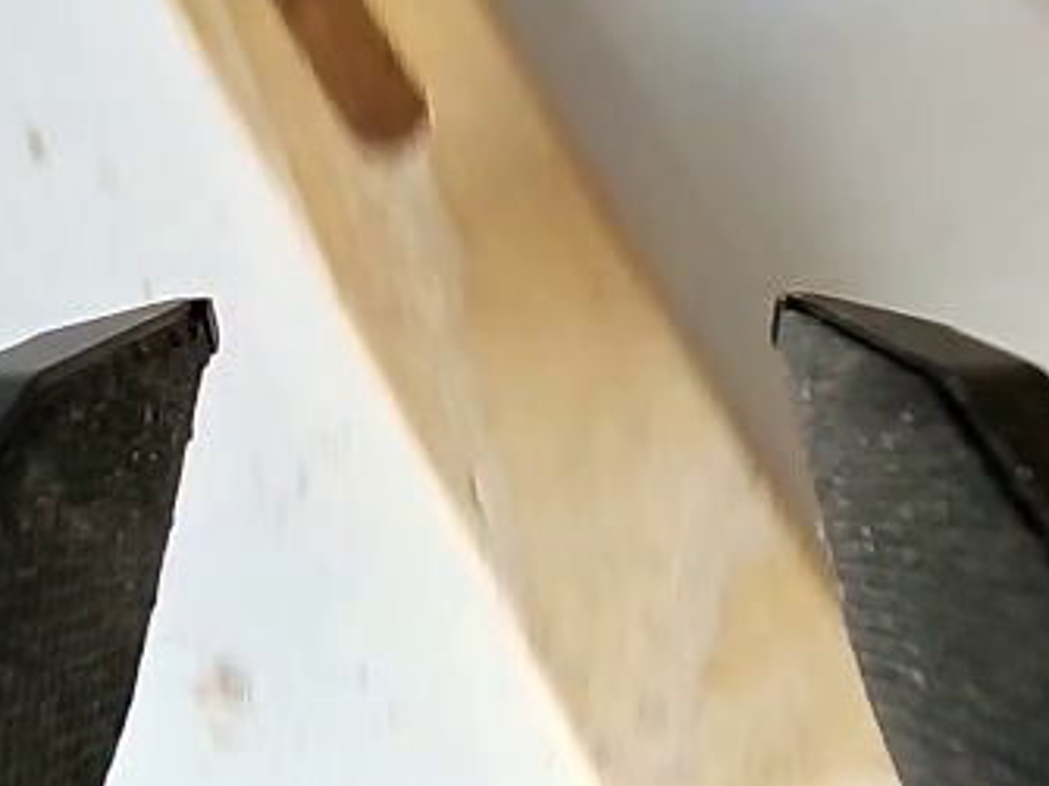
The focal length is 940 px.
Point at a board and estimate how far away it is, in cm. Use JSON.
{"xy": [677, 624], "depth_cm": 11.5}
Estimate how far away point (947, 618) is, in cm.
6.8
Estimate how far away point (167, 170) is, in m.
0.140
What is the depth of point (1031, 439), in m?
0.065
